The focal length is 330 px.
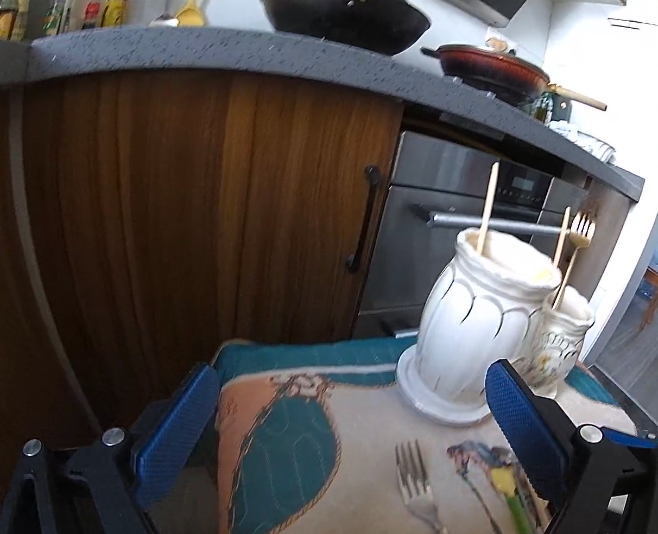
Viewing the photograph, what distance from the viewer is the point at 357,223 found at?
44.8cm

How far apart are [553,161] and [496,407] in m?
0.776

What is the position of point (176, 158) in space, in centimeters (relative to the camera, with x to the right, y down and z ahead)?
(-16.5, -11.7, 32.1)

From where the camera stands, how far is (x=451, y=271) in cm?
22.9

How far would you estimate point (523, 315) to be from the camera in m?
0.193

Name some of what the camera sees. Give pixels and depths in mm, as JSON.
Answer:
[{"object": "taller jar", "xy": [478, 325], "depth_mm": 203}, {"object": "steel oven", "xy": [462, 201], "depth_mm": 497}, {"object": "silver fork", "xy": [429, 504], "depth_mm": 186}, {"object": "wooden cabinet", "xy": [163, 222], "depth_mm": 350}]

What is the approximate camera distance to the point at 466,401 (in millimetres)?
237

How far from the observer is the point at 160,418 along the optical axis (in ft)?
0.244

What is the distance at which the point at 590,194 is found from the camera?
64.9 cm

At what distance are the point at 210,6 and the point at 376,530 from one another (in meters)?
1.016

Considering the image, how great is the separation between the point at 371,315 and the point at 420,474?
345mm

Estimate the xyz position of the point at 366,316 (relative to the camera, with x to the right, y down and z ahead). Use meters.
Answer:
(0.061, 0.081, 0.543)

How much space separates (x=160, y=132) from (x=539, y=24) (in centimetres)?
152.4

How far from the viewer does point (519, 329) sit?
19.6cm

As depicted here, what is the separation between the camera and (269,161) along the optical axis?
1.190 feet

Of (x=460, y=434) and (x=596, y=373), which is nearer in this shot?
(x=460, y=434)

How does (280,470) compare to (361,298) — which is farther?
(361,298)

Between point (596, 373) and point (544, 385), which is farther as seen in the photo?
point (596, 373)
